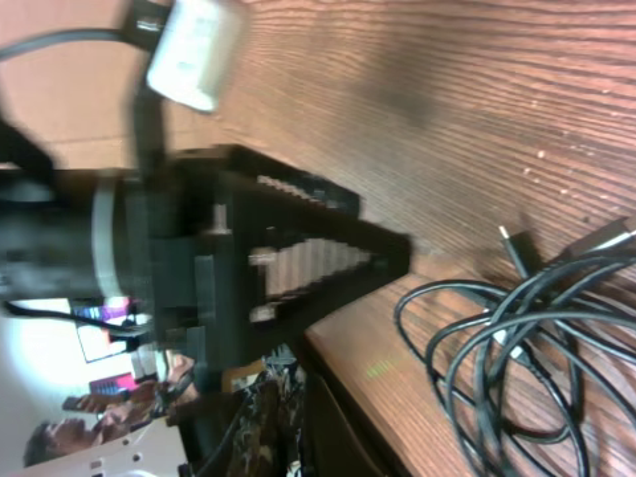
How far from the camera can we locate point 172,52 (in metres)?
0.148

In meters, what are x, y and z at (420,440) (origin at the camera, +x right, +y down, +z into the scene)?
(0.078, 0.153, 0.329)

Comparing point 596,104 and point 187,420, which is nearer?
point 596,104

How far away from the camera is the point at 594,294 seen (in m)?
0.190

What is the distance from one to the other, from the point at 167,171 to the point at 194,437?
0.936ft

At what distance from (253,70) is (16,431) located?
331.9 centimetres

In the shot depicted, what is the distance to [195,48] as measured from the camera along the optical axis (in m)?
0.150

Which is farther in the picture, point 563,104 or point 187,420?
point 187,420

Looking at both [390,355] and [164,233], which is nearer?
[164,233]

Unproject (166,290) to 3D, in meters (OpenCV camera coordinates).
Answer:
(-0.052, 0.018, 0.146)

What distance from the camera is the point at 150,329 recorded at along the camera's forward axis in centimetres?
15.0

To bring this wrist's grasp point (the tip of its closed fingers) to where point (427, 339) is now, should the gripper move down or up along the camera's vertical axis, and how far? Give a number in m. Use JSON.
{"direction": "down", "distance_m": 0.035}

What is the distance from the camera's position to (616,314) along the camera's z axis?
0.566ft

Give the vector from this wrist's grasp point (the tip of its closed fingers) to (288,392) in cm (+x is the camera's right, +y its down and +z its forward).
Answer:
(-0.1, -0.5, -1.3)

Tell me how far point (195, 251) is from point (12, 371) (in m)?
3.260

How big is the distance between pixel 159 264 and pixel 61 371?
3243 millimetres

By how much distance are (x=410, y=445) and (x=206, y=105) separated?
12.03 inches

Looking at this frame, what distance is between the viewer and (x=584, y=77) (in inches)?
6.92

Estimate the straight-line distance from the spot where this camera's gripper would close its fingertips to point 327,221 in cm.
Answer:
7.0

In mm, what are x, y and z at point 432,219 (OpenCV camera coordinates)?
(71, -12, 271)

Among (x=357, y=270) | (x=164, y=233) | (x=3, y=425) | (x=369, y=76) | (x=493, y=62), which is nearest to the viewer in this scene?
(x=164, y=233)

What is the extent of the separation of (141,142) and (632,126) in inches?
7.14

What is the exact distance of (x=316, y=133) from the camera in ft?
1.250

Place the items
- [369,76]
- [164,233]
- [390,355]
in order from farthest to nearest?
[390,355], [369,76], [164,233]

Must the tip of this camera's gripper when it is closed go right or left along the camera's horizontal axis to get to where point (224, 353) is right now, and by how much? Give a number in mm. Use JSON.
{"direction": "left", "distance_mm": 28}

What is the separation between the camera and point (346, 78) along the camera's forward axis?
0.323m

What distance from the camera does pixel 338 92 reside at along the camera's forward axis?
336mm
